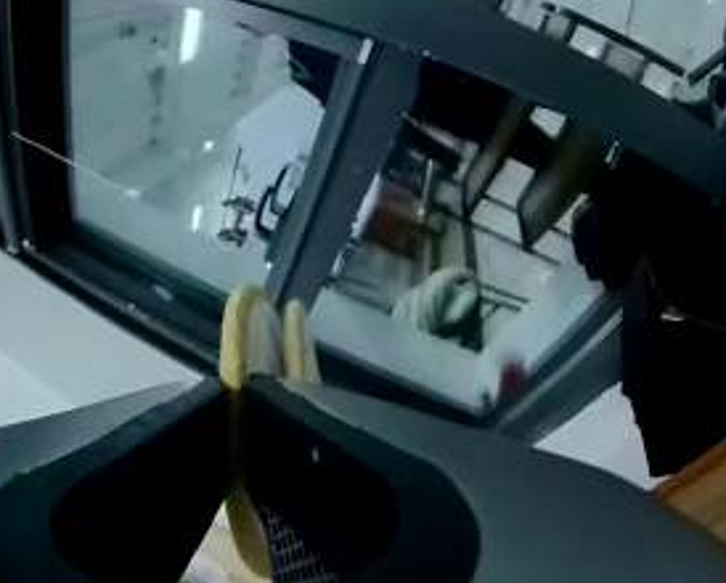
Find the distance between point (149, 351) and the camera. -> The distance from the camera to point (149, 351) is 94.6 cm.
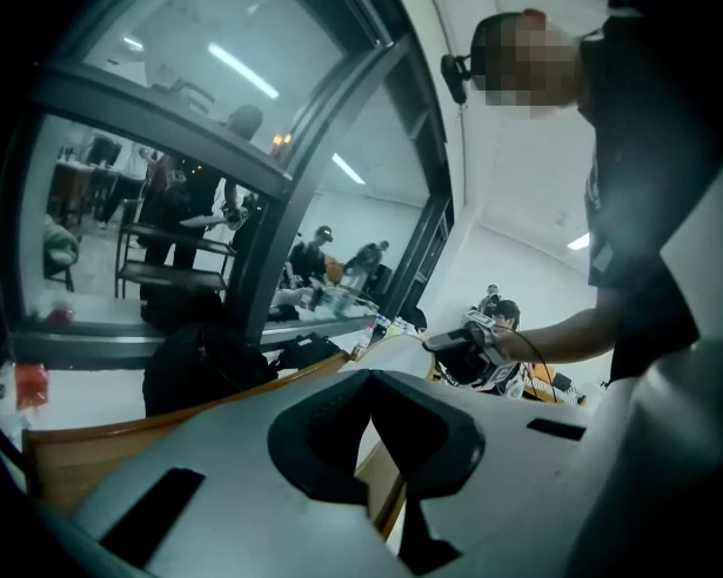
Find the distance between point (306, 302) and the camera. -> The distance from the camera to point (306, 302) is 135.7 cm.
